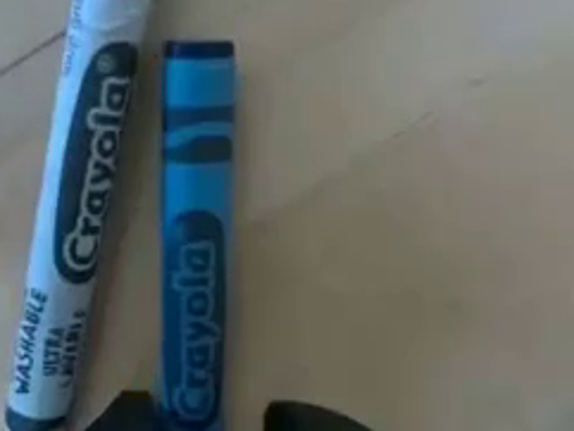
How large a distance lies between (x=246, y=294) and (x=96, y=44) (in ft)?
0.119

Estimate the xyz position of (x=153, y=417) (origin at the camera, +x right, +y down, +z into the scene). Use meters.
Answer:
(-0.016, 0.025, 0.091)

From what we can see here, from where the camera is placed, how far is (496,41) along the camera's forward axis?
95mm

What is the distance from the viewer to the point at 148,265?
9.8 cm

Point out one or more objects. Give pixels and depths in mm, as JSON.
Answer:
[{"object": "white-and-grey crayon", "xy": [86, 172], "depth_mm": 88}, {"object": "blue crayon", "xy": [196, 220], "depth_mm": 91}]

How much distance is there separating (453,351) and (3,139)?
0.064 m

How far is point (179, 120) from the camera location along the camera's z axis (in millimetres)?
89

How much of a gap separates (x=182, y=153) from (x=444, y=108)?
3.1cm

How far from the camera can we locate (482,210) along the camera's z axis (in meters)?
0.099

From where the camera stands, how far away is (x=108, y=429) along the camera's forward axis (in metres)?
0.084

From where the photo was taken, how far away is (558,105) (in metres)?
0.097

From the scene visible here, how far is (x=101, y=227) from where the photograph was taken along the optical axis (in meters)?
0.091

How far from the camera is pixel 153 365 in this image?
101 mm

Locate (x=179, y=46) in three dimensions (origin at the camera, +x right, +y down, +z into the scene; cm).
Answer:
(-1.2, -1.9, 8.8)
